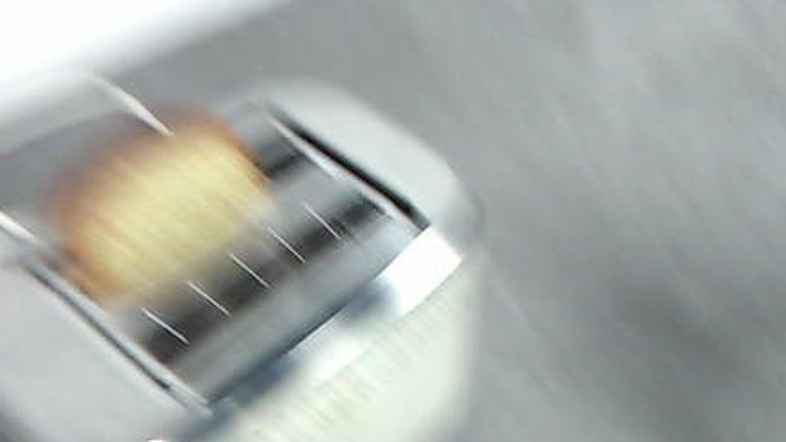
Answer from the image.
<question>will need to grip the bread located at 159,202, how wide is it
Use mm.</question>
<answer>68 millimeters</answer>
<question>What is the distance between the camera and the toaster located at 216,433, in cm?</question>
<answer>34.0 centimeters</answer>
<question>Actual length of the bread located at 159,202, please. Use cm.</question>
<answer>10.2 centimeters</answer>
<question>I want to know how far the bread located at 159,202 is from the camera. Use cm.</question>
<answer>38.8 centimeters</answer>
